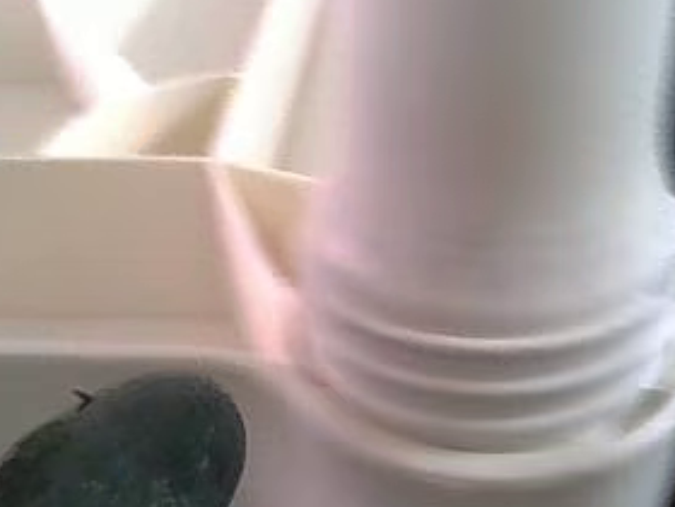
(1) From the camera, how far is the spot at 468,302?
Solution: Roughly 9.7 cm.
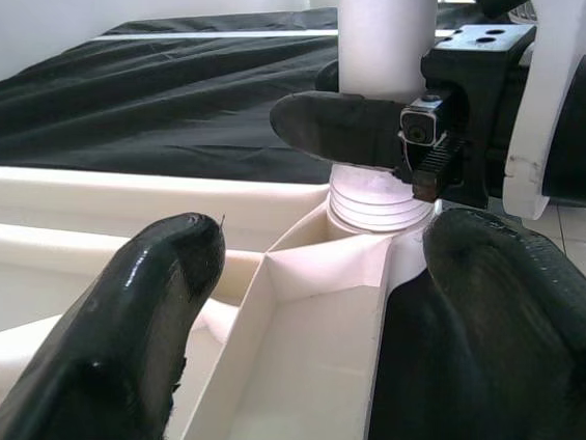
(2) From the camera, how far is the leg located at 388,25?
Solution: Roughly 13.7 cm.
